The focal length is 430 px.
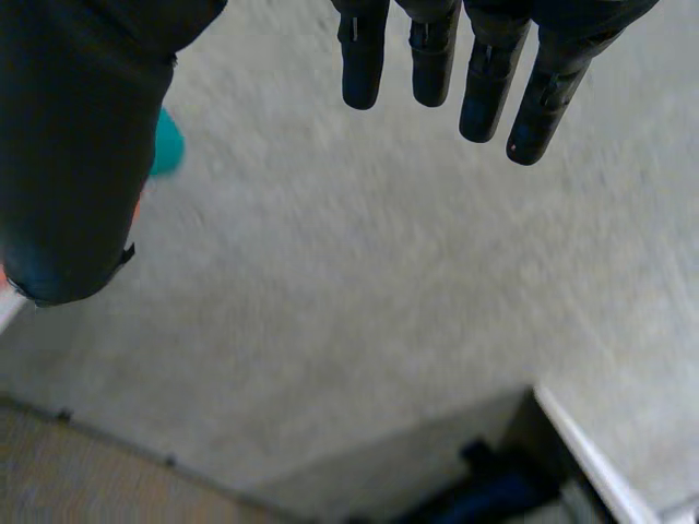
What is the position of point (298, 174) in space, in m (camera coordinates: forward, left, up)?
(0.679, 0.074, 0.133)

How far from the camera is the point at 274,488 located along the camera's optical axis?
45.49 inches

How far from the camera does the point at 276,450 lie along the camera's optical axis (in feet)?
3.489

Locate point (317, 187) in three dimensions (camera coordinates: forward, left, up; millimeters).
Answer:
(696, 46, 115)

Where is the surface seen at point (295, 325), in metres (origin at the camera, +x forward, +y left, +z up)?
(0.849, 0.099, -0.133)

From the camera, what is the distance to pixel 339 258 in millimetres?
776

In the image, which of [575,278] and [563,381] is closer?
[575,278]

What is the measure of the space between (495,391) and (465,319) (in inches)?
10.74

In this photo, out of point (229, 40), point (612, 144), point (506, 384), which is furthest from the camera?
point (506, 384)

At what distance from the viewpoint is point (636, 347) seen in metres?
1.038

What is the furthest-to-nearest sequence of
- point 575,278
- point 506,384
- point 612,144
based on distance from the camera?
point 506,384, point 575,278, point 612,144

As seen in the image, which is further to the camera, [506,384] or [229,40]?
[506,384]

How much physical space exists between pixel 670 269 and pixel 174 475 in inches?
48.10

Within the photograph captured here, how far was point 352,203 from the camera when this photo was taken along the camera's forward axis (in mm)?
720

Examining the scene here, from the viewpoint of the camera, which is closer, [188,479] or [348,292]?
[348,292]

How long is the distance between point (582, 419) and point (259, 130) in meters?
1.142

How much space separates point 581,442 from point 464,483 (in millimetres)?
419

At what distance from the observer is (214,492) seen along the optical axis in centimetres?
110.3

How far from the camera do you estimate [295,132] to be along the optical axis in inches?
25.35

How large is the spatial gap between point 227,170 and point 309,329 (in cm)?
35.7

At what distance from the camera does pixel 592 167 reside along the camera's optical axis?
0.747 m

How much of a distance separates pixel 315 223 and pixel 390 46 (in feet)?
0.967

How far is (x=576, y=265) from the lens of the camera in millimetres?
865
